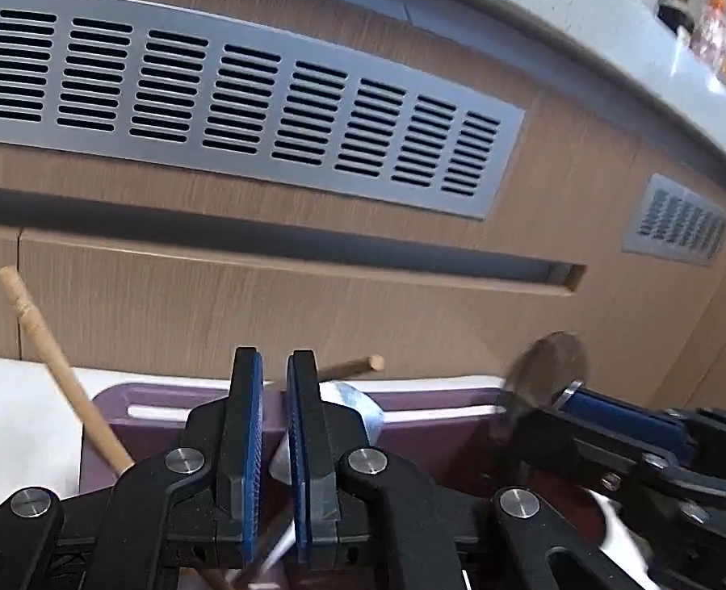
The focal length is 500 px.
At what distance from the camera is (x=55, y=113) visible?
0.608ft

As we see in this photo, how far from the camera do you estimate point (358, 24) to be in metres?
0.223

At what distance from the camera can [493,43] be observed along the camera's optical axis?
25.8 cm

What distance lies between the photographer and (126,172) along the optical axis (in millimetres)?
217

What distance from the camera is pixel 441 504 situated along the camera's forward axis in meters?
0.078

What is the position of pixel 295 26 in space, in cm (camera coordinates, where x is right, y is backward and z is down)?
(-2.8, -21.1, -12.8)

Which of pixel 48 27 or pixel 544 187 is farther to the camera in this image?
pixel 544 187

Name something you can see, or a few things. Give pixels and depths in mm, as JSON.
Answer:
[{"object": "leaning chopstick", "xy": [62, 379], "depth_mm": 112}]

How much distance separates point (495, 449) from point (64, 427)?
0.702ft

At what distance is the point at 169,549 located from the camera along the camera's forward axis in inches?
2.58

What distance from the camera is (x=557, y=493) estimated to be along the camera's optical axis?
18.3 cm

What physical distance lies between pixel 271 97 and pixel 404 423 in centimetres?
16.2

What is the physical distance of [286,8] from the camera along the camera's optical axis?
204 millimetres

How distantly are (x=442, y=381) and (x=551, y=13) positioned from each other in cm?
27.6

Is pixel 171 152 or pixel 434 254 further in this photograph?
pixel 434 254

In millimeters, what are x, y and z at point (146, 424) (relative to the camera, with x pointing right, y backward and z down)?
(-65, -141, 42)

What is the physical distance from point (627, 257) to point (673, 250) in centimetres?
10.0

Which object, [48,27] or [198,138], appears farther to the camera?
[198,138]
